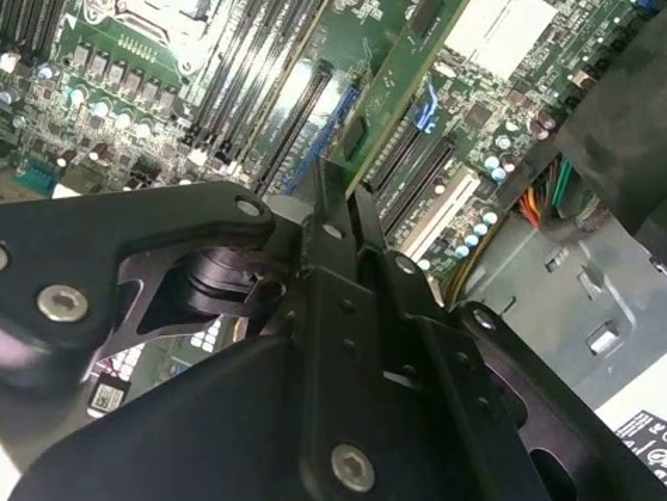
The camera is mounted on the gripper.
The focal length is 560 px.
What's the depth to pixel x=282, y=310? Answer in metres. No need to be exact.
0.10m

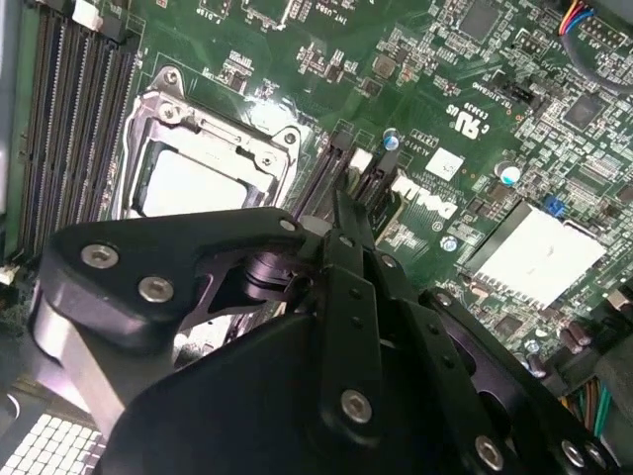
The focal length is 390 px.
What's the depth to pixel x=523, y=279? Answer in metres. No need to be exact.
0.19m

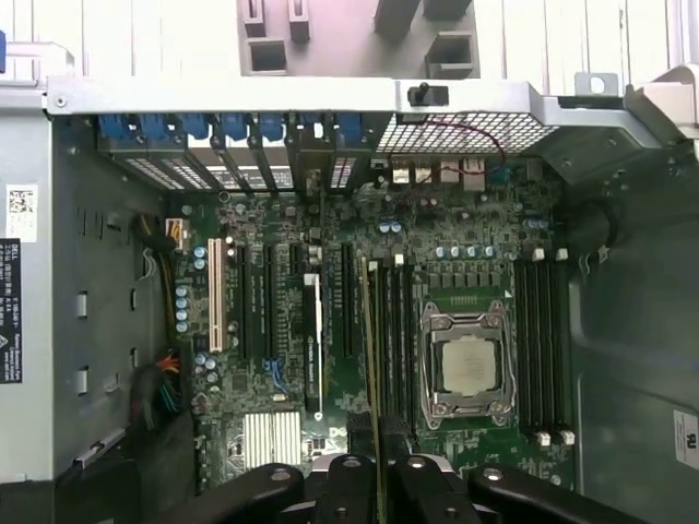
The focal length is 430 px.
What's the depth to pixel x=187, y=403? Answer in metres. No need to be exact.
0.32m

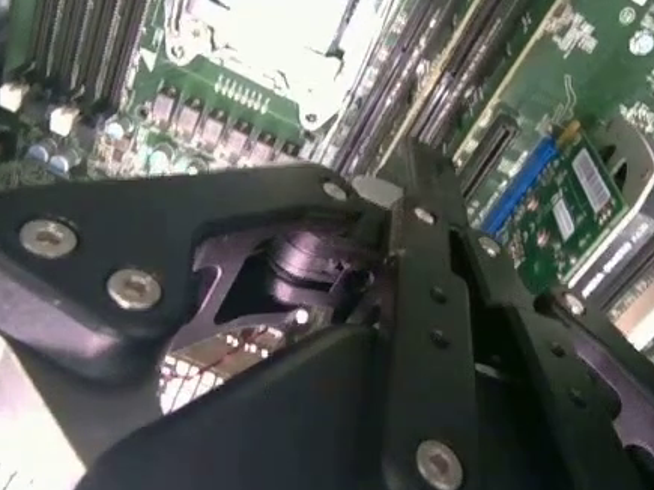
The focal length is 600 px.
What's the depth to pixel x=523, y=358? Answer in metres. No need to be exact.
0.09m

